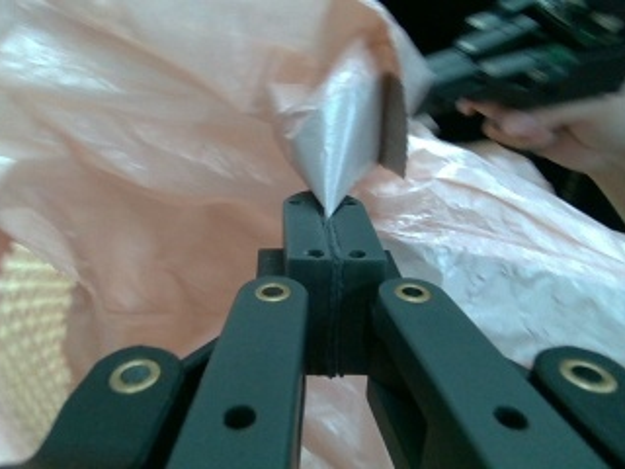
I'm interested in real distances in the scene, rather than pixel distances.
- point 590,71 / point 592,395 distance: 215 mm.
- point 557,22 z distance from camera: 224 mm.
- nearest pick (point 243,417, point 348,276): Point 243,417.
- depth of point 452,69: 228 mm.
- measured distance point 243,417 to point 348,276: 39 mm.
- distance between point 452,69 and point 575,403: 208 mm.
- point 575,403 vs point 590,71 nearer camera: Point 575,403.
